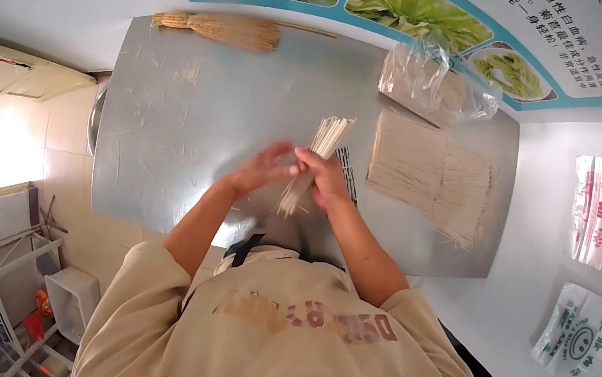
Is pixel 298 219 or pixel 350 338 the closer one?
pixel 350 338

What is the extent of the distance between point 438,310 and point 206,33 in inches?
62.36

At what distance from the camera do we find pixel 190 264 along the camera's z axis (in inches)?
15.72

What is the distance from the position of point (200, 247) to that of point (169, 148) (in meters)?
0.375

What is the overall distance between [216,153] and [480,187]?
915 mm

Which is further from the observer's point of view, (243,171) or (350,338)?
(243,171)

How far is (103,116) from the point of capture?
0.605 m

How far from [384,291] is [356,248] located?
0.317 ft

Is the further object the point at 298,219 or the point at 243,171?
the point at 298,219

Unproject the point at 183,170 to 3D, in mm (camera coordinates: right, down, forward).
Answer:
(-334, -54, 653)

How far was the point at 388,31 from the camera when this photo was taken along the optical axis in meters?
0.544

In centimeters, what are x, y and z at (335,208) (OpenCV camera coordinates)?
(6.2, 3.6, 45.3)

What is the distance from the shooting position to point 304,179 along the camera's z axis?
509 mm

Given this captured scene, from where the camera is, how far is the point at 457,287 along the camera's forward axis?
3.168 ft

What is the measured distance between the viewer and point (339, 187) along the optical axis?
45.3cm

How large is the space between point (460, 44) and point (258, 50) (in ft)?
1.821

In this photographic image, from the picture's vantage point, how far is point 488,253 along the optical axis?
0.814 metres

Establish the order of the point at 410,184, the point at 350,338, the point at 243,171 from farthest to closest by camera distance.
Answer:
the point at 410,184, the point at 243,171, the point at 350,338

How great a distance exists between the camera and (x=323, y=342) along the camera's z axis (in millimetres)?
237

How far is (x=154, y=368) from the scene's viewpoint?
0.150m

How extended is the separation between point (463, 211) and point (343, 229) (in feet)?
1.946

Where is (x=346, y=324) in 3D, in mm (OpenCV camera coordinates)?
(65, 188, 306)

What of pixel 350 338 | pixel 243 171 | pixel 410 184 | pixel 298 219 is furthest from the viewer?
pixel 298 219
